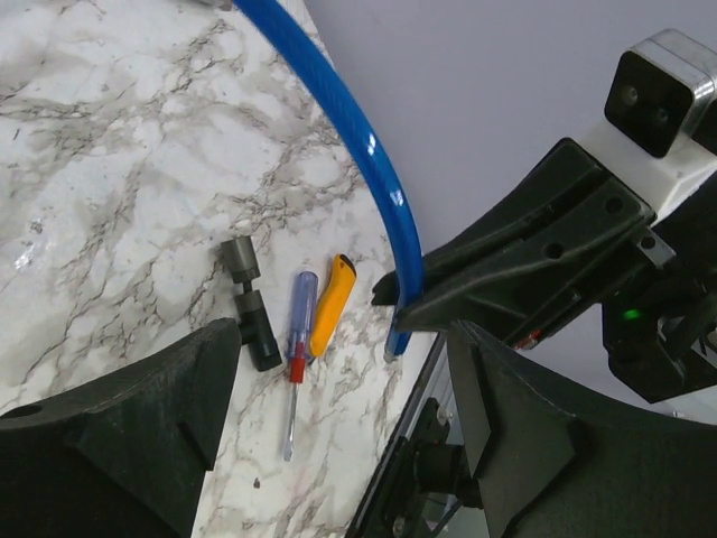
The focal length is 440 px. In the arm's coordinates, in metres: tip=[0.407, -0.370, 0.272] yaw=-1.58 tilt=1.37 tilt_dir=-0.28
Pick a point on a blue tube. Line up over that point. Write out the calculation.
Blue tube: at (270, 17)
Where the gripper would land: (58, 383)
Gap right in the image ≈ -0.046 m (measured in the arm's xy plane; from this camera angle, the point appears right of the landing spot)
Gap up in the image ≈ 0.098 m
Image right, in the arm's axes = (cos(yaw), sin(yaw)) = (cos(-1.58), sin(-1.58)) = (-0.009, -1.000)
Image up, in the arm's axes = (-sin(yaw), cos(yaw)) = (1.000, -0.009)
Move = gap right * image right + gap up * image up = -0.046 * (-0.009, -1.000) + 0.098 * (1.000, -0.009) = (0.098, 0.045) m
New position = tip + move = (0.407, -0.370) + (0.098, 0.045) = (0.505, -0.325) m
Length of the move = sqrt(0.098^2 + 0.045^2) = 0.108 m
Lined up to begin with (within 0.02 m)? 0.108 >= 0.02, so no
